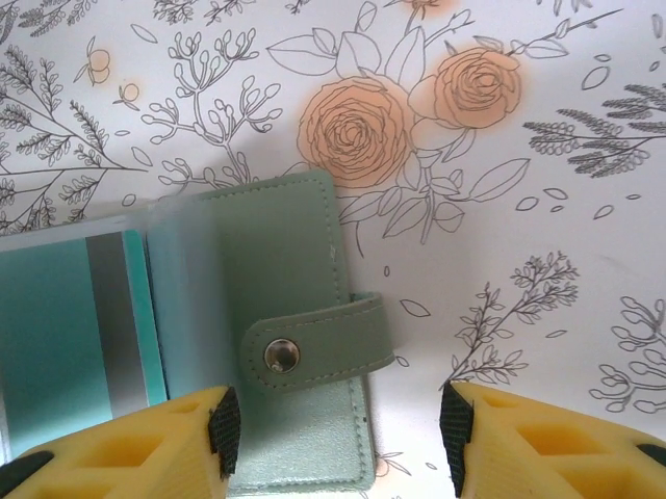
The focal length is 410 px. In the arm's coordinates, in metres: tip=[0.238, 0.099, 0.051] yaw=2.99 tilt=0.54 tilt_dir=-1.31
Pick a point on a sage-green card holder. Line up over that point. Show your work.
Sage-green card holder: at (260, 316)
Going straight down, the gripper lands at: (363, 372)
Offset right in the picture ≈ -0.035 m
Offset up in the picture ≈ 0.016 m
Picture right, in the arm's axes = (cos(yaw), sin(yaw)) = (cos(2.99), sin(2.99)) = (-0.989, 0.151)
Picture up, in the arm's axes = (-sin(yaw), cos(yaw)) = (-0.151, -0.989)
Move = offset right × picture right + offset up × picture up = -0.035 × (-0.989, 0.151) + 0.016 × (-0.151, -0.989) = (0.032, -0.021) m
New position = tip + move = (0.238, 0.099) + (0.032, -0.021) = (0.270, 0.078) m
Distance to move = √(0.032² + (-0.021)²) = 0.038 m
Already lined up (within 0.02 m)? 0.038 ≥ 0.02, so no
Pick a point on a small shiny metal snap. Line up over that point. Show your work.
Small shiny metal snap: at (281, 356)
Going straight down, the gripper lands at: (363, 372)
Offset right in the picture ≈ -0.024 m
Offset up in the picture ≈ 0.005 m
Picture right, in the arm's axes = (cos(yaw), sin(yaw)) = (cos(2.99), sin(2.99)) = (-0.989, 0.151)
Picture up, in the arm's axes = (-sin(yaw), cos(yaw)) = (-0.151, -0.989)
Move = offset right × picture right + offset up × picture up = -0.024 × (-0.989, 0.151) + 0.005 × (-0.151, -0.989) = (0.023, -0.009) m
New position = tip + move = (0.238, 0.099) + (0.023, -0.009) = (0.261, 0.090) m
Distance to move = √(0.023² + (-0.009)²) = 0.025 m
Already lined up (within 0.02 m)? 0.025 ≥ 0.02, so no
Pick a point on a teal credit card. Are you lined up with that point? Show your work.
Teal credit card: at (81, 364)
Going straight down, the gripper lands at: (363, 372)
Offset right in the picture ≈ -0.095 m
Offset up in the picture ≈ 0.001 m
Picture right, in the arm's axes = (cos(yaw), sin(yaw)) = (cos(2.99), sin(2.99)) = (-0.989, 0.151)
Picture up, in the arm's axes = (-sin(yaw), cos(yaw)) = (-0.151, -0.989)
Move = offset right × picture right + offset up × picture up = -0.095 × (-0.989, 0.151) + 0.001 × (-0.151, -0.989) = (0.094, -0.015) m
New position = tip + move = (0.238, 0.099) + (0.094, -0.015) = (0.332, 0.084) m
Distance to move = √(0.094² + (-0.015)²) = 0.095 m
Lined up (within 0.02 m)? 0.095 ≥ 0.02, so no
